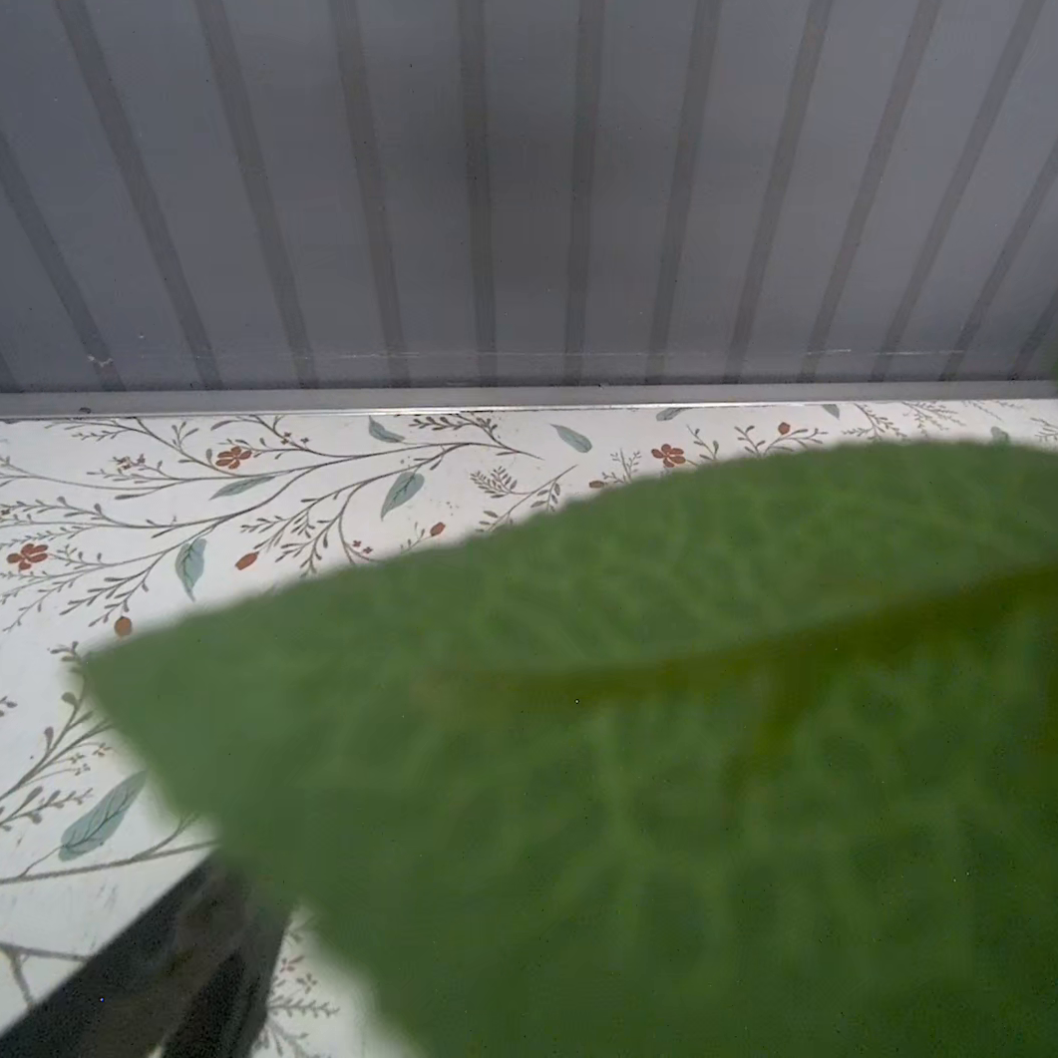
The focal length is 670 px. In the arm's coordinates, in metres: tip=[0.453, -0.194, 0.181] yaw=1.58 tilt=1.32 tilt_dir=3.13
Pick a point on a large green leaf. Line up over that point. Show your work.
Large green leaf: at (973, 861)
Going straight down, the gripper lands: below the image
Offset right in the image ~ 0.037 m
Offset up in the image ~ -0.009 m, after correcting for the viewing angle (in raw pixels, the point is above the landing spot)
Image right, in the arm's axes = (cos(yaw), sin(yaw)) = (cos(1.58), sin(1.58)) = (-0.009, 1.000)
Image up, in the arm's axes = (-sin(yaw), cos(yaw)) = (-1.000, -0.009)
Move = offset right * image right + offset up * image up = 0.037 * (-0.009, 1.000) + (-0.009) * (-1.000, -0.009) = (0.009, 0.037) m
New position = tip + move = (0.453, -0.194) + (0.009, 0.037) = (0.462, -0.157) m
Length of the move = sqrt(0.009**2 + 0.037**2) = 0.038 m
Lined up already (within 0.02 m)? 0.038 >= 0.02, so no
